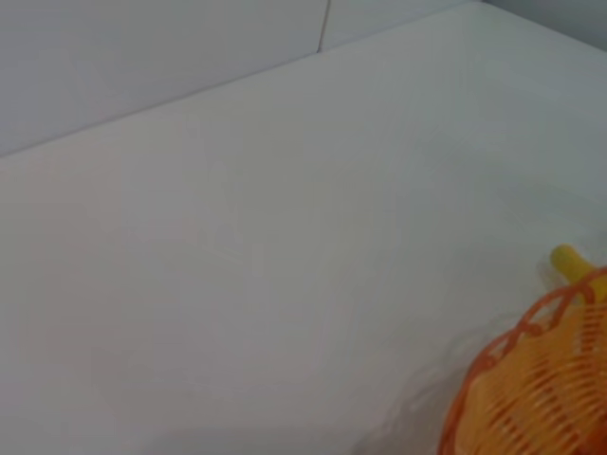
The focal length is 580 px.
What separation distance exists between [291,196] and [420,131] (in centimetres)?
15.3

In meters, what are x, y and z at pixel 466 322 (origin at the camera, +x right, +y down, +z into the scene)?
(0.089, 0.049, 0.306)

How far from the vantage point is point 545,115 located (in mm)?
528

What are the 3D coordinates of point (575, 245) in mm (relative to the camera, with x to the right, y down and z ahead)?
(180, 10, 378)

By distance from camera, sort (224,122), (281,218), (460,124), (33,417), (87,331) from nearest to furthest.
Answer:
(33,417) → (87,331) → (281,218) → (224,122) → (460,124)

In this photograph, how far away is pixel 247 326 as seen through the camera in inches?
10.96

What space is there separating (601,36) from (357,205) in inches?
22.19

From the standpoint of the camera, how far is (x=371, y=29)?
595 millimetres

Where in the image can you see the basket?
(541, 389)

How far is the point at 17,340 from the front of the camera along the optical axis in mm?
251

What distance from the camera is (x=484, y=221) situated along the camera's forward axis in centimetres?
38.2

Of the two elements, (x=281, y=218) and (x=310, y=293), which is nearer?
(x=310, y=293)

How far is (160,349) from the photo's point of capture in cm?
26.0

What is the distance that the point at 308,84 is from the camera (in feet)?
1.62

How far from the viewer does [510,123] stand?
1.644ft

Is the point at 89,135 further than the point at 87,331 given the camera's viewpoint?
Yes

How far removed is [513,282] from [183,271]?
0.19 meters

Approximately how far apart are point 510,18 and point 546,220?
44.7 cm
